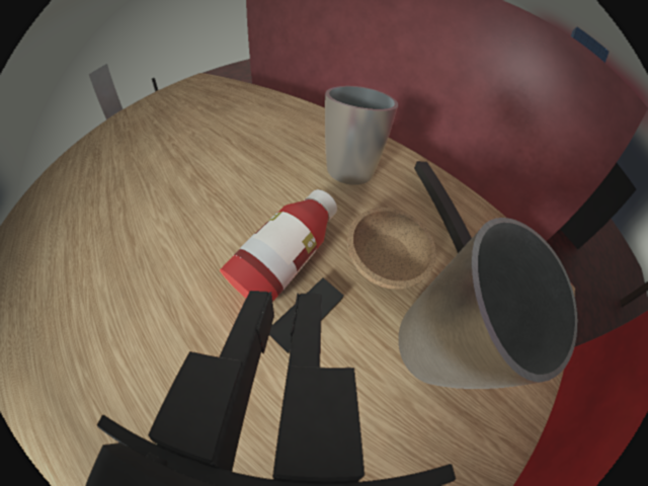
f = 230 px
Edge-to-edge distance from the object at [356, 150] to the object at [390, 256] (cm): 5.6
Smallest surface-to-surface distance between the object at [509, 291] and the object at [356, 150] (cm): 13.9
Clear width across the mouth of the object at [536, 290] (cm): 8.5
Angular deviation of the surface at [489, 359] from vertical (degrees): 0
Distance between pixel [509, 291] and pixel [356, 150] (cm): 19.1
